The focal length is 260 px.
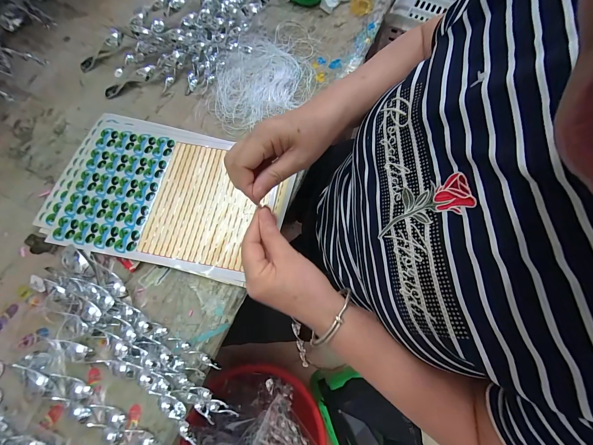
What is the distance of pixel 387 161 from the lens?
9.48 inches

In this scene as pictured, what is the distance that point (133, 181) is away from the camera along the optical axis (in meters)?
0.42

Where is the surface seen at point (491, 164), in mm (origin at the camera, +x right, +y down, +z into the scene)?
(128, -38, 169)

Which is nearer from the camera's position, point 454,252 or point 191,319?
point 454,252

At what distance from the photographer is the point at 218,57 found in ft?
1.60

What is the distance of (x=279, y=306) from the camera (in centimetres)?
23.8

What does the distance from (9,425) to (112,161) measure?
380mm

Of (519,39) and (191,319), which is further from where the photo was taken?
(191,319)

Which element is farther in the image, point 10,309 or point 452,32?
point 10,309

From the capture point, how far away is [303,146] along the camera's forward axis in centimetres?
24.8

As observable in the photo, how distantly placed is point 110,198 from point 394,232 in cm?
42.7

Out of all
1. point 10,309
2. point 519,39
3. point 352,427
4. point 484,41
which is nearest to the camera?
point 519,39

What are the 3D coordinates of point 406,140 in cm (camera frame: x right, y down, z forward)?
(9.7, -7.2, 22.7)

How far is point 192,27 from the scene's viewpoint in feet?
1.62

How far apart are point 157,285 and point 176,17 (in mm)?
504

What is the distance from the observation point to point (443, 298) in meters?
0.18

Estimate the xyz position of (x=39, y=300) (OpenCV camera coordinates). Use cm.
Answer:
(-38.1, 11.6, 38.1)

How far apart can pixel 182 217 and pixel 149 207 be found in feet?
0.19

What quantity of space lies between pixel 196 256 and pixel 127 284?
0.11 meters

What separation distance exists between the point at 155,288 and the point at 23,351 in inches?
7.64

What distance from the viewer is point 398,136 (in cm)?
23.3

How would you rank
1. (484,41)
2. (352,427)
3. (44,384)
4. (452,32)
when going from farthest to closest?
(352,427) → (44,384) → (452,32) → (484,41)

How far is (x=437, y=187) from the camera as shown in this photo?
203 mm
